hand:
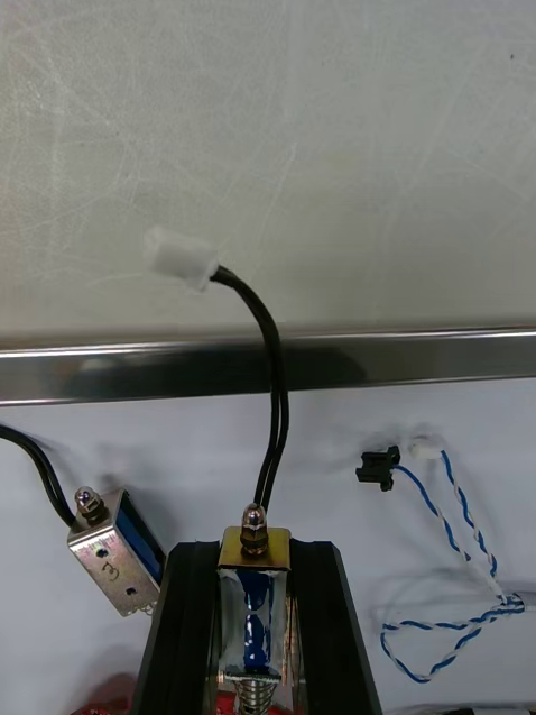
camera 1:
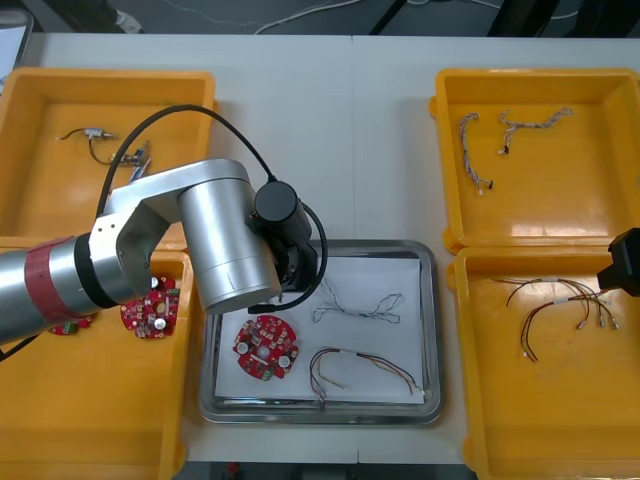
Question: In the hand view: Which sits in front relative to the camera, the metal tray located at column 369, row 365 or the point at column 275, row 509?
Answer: metal tray located at column 369, row 365

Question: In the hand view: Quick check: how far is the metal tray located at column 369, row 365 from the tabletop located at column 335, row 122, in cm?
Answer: 5.9

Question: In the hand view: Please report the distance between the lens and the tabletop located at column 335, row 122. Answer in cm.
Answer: 10.3

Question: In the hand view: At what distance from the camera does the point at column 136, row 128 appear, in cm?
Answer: 9.8

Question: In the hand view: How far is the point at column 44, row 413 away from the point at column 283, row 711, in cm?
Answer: 12.2

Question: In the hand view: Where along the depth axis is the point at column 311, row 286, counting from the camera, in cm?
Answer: 11.5

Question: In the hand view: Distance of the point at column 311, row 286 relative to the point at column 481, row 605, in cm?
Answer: 13.0

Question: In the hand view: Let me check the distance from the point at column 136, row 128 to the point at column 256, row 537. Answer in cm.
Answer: 9.5

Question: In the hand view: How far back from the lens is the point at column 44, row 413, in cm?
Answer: 11.4

